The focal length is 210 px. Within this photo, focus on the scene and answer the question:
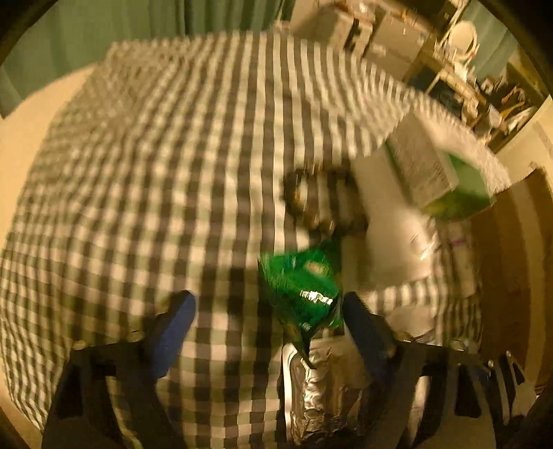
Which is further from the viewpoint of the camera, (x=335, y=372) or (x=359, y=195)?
(x=359, y=195)

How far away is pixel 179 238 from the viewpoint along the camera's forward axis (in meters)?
0.127

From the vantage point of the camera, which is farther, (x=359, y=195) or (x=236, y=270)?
(x=359, y=195)

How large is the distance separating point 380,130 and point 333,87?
0.074 meters

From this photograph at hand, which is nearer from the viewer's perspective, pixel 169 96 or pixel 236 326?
pixel 236 326

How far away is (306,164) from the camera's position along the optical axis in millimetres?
160

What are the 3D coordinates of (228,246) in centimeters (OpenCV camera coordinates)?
(-2.4, 0.6, 13.1)

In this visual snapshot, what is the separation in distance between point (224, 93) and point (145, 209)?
13.2 centimetres

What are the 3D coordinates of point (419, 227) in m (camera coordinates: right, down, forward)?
(0.095, -0.006, 0.109)

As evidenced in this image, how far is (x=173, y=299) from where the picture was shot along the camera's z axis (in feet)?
0.375

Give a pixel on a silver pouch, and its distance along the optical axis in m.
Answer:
(318,383), 0.111 m

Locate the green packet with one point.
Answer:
(301, 287)

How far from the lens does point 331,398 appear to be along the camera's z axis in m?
0.108

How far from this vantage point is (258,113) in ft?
0.550

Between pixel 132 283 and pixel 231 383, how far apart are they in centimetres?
8.6

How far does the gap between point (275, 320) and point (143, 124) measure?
189 mm

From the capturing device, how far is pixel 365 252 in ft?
0.475

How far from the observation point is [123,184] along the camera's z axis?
0.421 ft

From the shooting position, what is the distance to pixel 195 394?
0.096 meters
